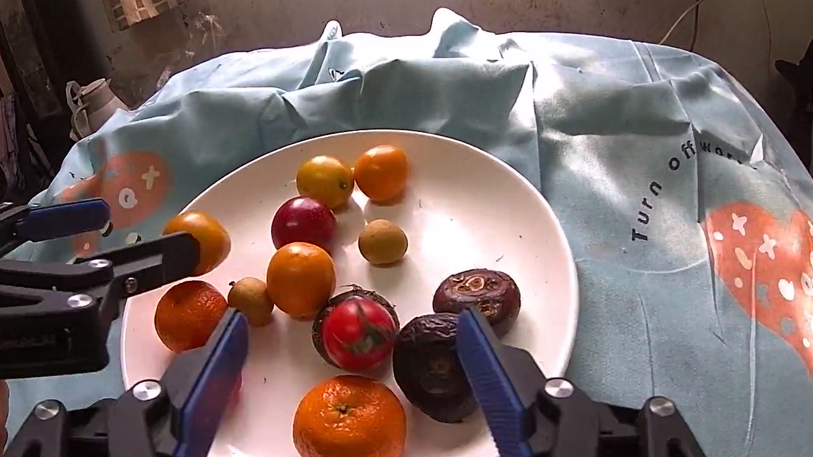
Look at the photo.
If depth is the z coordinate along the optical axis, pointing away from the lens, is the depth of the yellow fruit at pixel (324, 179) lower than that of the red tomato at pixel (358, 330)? no
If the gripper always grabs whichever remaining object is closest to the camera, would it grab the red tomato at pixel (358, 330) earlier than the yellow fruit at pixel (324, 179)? yes
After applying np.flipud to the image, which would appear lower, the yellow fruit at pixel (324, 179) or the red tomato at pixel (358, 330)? the yellow fruit
